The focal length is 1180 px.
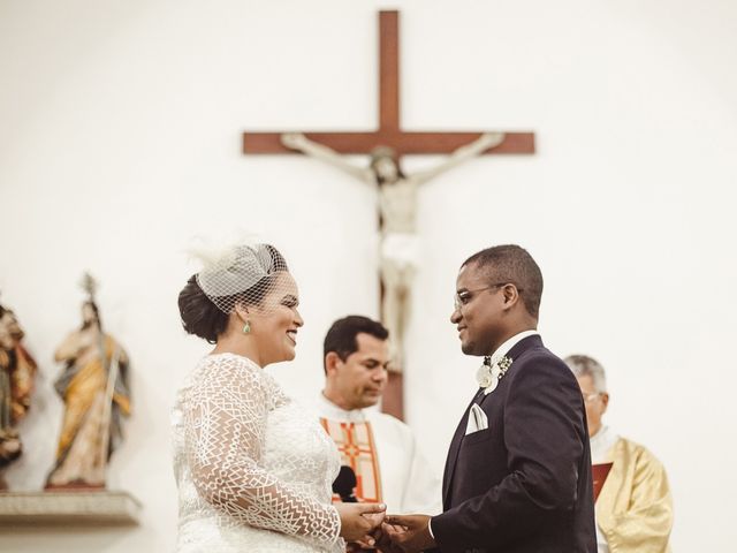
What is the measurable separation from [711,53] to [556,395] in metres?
5.21

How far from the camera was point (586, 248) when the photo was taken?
741 centimetres

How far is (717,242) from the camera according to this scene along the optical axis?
24.3ft

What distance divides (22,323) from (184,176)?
1362 mm

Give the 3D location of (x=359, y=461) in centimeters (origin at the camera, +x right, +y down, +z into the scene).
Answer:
(-4, 83, 532)

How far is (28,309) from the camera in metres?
7.35

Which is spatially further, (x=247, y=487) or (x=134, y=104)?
(x=134, y=104)

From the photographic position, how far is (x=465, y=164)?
7629mm

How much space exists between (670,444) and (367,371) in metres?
2.60

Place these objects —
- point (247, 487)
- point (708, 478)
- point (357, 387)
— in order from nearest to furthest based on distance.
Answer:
point (247, 487)
point (357, 387)
point (708, 478)

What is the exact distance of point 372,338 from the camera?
530 cm

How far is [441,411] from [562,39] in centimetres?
261

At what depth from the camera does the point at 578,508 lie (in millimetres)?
3232

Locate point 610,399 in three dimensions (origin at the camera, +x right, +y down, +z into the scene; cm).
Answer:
(145, 74, 709)

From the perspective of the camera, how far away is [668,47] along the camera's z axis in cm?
779

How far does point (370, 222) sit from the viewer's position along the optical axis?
754 cm

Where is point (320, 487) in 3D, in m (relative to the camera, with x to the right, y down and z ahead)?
(-0.13, 0.59, 3.32)

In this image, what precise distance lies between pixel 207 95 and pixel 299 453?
16.1 ft

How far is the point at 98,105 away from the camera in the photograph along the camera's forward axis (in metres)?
7.77

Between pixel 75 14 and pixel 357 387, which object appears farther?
pixel 75 14

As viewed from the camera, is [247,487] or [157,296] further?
[157,296]

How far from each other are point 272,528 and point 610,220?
480cm

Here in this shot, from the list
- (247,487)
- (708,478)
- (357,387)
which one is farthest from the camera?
(708,478)
